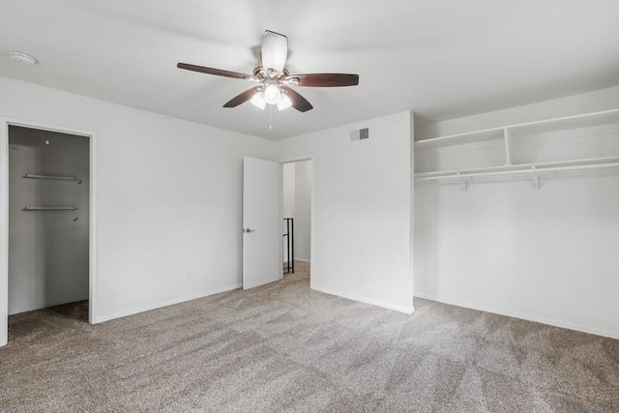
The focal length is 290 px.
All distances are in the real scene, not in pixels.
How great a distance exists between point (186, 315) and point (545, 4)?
13.6ft

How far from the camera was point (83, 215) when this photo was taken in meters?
4.14

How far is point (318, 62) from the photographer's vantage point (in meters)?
2.41

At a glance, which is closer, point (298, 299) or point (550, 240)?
point (550, 240)

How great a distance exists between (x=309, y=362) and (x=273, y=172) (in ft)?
10.6

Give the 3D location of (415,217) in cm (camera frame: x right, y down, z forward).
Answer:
(151, 15, 419)

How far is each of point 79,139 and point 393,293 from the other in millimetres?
4718

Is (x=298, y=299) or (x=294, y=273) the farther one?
(x=294, y=273)

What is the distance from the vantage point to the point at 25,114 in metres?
2.83

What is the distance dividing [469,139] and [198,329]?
3769mm

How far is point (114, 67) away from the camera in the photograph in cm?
251

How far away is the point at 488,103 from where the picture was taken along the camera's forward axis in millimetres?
3287

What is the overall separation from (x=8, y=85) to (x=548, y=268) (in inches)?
226

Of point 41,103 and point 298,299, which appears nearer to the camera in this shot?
point 41,103

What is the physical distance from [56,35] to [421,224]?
4206 millimetres

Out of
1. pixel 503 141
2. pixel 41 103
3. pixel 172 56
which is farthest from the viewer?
pixel 503 141

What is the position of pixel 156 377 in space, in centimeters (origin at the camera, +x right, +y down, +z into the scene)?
(-115, 129, 221)

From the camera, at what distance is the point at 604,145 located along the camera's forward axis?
2959 mm

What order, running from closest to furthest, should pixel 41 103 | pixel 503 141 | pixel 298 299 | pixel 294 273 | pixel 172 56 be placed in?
pixel 172 56 < pixel 41 103 < pixel 503 141 < pixel 298 299 < pixel 294 273

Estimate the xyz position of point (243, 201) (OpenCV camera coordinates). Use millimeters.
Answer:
(-1045, -76, 4621)

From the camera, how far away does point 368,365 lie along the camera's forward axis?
94.3 inches

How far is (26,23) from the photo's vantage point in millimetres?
1940

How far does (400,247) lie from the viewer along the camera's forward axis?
12.0 ft
